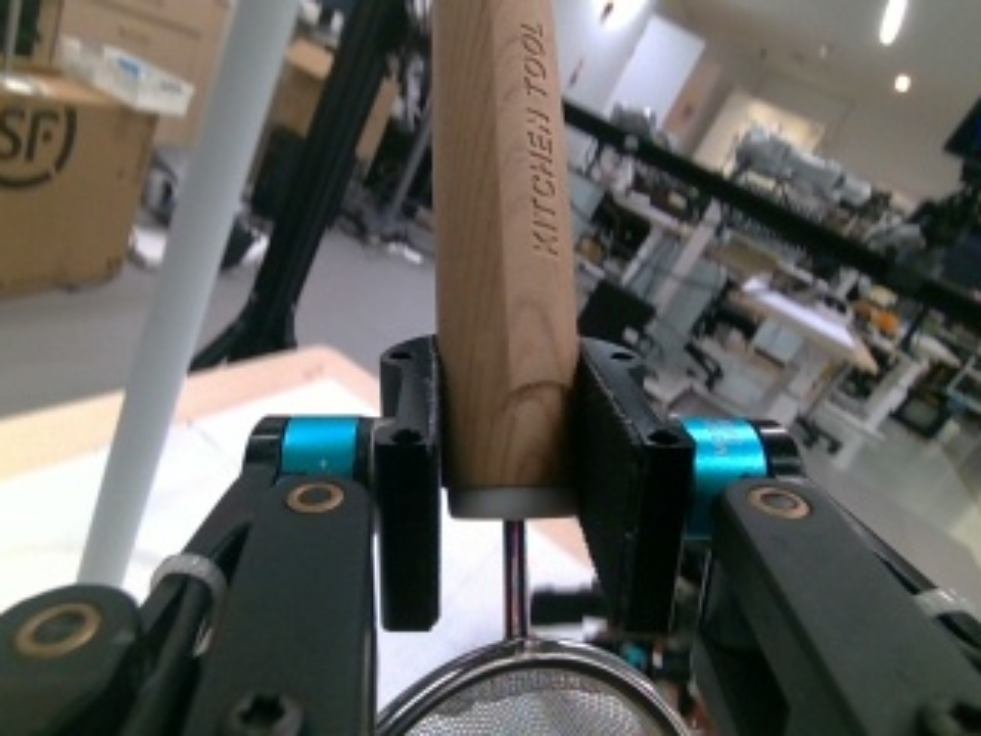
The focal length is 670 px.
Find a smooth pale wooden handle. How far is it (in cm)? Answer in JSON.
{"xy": [507, 292], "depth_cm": 8.6}
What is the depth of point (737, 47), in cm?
475.9
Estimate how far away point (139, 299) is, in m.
1.964
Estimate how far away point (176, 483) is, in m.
0.487
